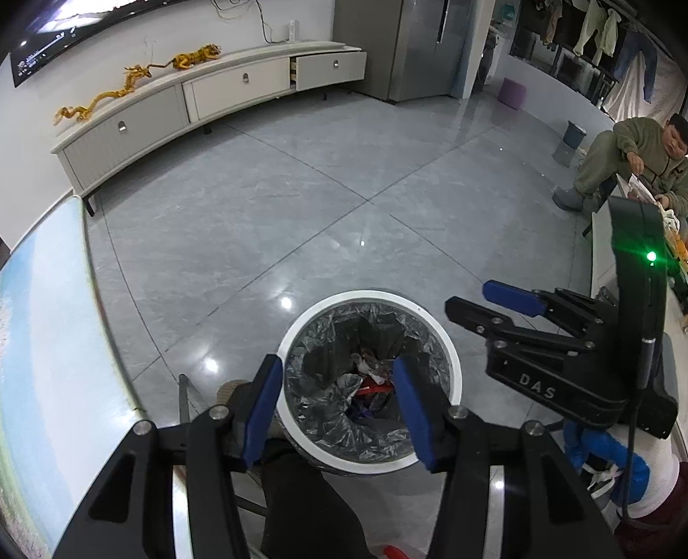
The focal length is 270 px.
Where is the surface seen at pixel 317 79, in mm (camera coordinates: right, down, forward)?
(-148, -1154, 1246)

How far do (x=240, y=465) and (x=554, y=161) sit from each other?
2.518 meters

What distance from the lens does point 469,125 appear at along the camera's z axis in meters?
1.550

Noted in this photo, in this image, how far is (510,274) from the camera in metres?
0.779

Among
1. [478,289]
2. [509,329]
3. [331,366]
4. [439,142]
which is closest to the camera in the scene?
[509,329]

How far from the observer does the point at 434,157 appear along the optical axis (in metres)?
1.152

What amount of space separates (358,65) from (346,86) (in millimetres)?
276

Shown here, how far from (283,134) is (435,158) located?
731 mm

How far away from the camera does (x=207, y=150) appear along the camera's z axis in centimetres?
105.9

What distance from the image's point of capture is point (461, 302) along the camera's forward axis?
0.568 feet

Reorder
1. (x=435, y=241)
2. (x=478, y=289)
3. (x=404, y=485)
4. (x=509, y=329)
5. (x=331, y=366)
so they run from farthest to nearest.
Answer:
(x=435, y=241), (x=478, y=289), (x=404, y=485), (x=331, y=366), (x=509, y=329)

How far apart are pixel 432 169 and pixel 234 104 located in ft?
3.312

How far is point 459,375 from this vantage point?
321 mm

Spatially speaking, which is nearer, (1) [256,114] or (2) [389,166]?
(2) [389,166]

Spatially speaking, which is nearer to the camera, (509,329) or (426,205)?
(509,329)

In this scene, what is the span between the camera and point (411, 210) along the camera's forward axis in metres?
0.895

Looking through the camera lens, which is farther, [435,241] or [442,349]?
[435,241]

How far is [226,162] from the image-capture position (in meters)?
0.996

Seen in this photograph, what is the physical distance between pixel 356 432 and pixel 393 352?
0.493ft

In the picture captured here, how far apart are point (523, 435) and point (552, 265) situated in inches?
43.15

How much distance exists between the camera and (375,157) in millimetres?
1086

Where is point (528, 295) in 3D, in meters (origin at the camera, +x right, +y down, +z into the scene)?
(0.141, 0.011, 0.172)

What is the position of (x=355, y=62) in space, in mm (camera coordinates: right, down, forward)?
(80, -1377, 1308)
